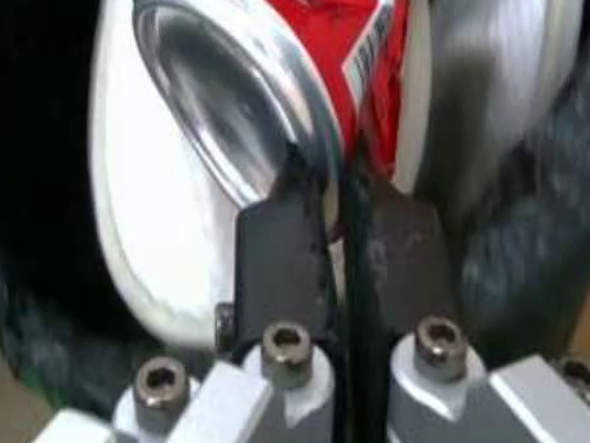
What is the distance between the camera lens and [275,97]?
12.9 centimetres

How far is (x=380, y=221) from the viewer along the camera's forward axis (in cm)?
11.6

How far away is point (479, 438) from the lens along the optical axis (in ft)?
0.278

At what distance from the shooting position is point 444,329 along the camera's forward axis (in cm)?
9.6

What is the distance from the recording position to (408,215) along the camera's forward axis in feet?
0.386

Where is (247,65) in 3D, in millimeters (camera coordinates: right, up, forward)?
(-10, 24, 129)

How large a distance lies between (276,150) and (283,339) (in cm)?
4.9

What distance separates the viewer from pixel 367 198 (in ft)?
0.399

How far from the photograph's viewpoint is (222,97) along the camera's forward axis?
0.140 metres

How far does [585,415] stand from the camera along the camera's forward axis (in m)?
0.077

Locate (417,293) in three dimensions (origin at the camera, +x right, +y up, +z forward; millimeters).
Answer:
(20, -9, 104)

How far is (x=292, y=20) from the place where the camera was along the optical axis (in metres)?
0.128

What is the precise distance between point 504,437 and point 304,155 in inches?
2.55

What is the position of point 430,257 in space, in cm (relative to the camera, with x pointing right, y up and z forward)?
(2.3, -0.5, 11.0)
